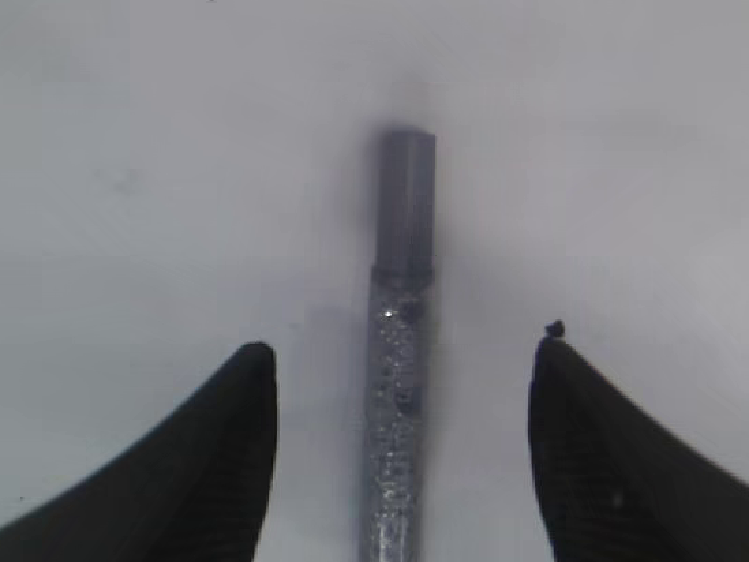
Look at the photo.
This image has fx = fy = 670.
**How far ahead along the tool axis is the silver glue pen from the TCP, in cm?**
1.9 centimetres

